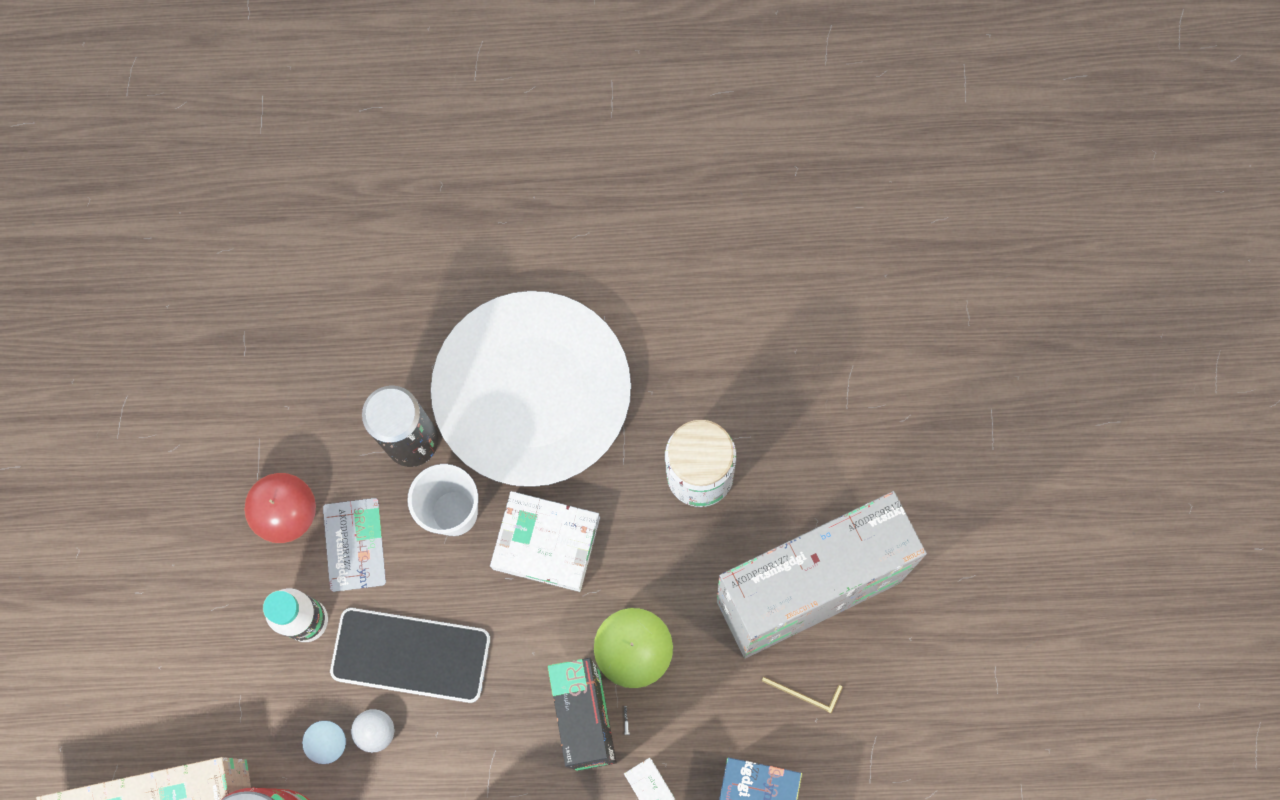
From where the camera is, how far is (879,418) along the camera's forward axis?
5.904 ft

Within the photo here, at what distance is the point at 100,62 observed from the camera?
1.905m

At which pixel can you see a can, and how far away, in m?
[400, 426], 1.674 m

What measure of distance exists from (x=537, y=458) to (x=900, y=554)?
1.327 ft

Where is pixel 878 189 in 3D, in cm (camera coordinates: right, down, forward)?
(24.0, -21.2, 185.1)

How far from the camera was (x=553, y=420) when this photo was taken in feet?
5.920

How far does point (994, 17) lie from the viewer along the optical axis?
188.7 cm

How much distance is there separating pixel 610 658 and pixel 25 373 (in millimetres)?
659

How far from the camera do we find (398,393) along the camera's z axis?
168.1cm

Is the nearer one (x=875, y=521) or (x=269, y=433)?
(x=875, y=521)

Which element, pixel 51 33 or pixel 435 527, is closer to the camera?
pixel 435 527

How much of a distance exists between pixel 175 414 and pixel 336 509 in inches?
7.49

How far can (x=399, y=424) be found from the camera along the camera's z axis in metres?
1.675

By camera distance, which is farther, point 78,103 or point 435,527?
point 78,103

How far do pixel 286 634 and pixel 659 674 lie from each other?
346 millimetres

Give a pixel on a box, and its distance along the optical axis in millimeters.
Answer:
(582,714), 1568 millimeters

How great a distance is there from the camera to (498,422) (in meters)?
1.806

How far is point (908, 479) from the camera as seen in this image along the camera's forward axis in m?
1.786

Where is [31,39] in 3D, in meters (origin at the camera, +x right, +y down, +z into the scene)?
(-0.634, -0.376, 1.913)
